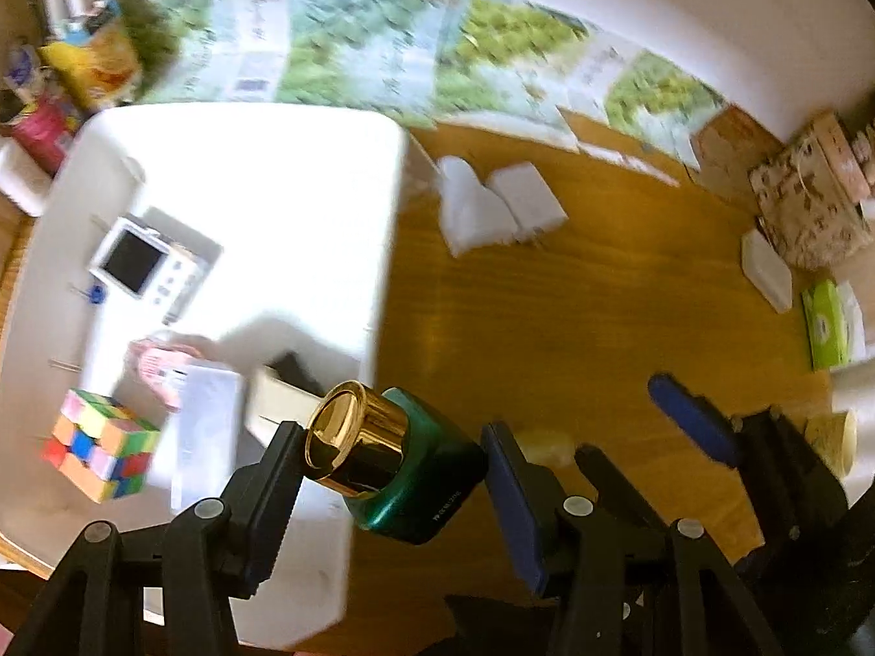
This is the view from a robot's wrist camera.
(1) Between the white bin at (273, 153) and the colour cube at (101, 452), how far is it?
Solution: 234 mm
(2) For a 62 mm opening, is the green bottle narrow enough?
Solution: Yes
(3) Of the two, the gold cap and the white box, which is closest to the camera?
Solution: The gold cap
